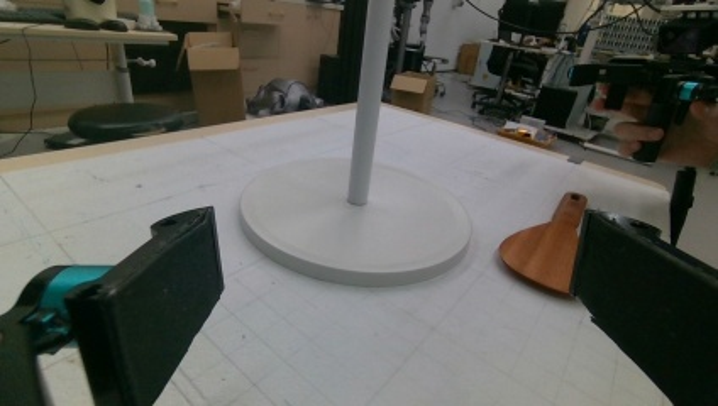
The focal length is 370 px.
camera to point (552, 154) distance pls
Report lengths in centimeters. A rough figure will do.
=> about 62 centimeters
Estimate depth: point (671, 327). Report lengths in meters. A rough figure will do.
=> about 0.07 meters
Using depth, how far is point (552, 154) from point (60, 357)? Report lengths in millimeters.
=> about 673 millimeters
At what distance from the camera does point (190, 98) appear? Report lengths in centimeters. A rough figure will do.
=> about 207 centimeters
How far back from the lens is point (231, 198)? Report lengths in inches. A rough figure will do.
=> about 13 inches
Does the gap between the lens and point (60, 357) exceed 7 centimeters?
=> yes
